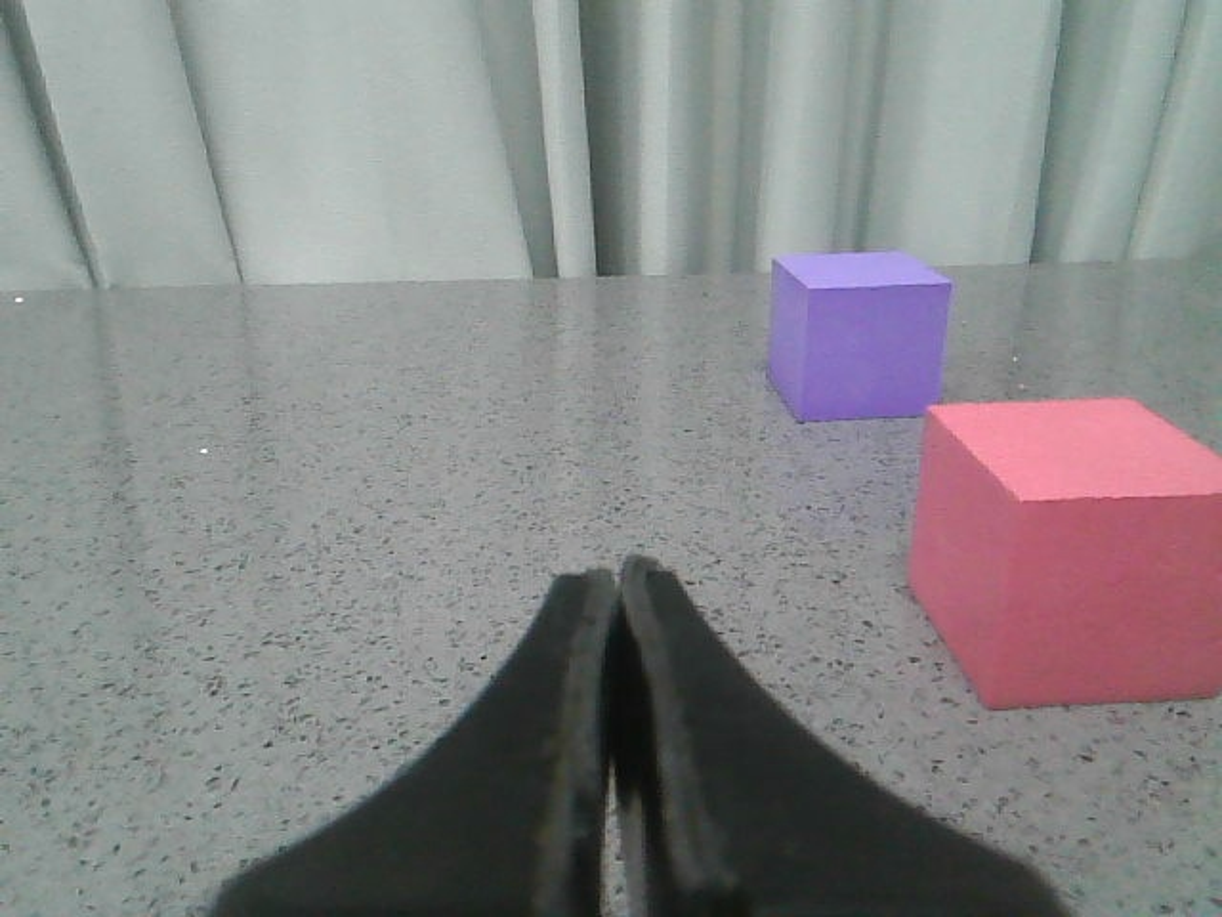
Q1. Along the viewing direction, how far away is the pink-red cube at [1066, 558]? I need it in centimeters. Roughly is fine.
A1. 22 centimeters

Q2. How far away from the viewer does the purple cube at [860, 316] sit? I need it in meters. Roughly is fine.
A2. 0.39 meters

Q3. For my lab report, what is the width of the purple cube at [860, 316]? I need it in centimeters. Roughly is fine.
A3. 8 centimeters

